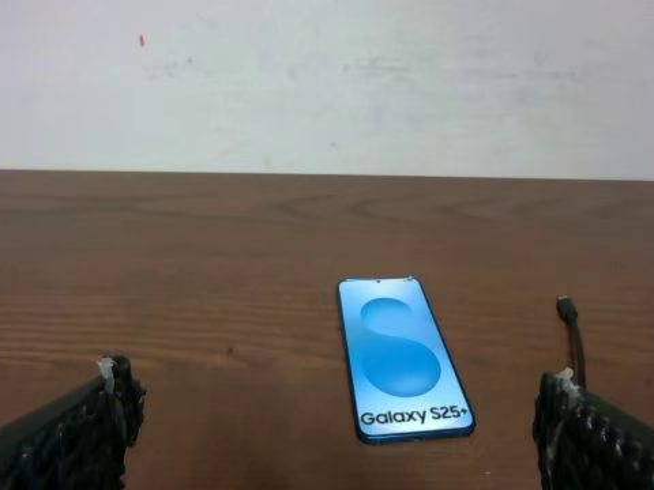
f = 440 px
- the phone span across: 7 cm.
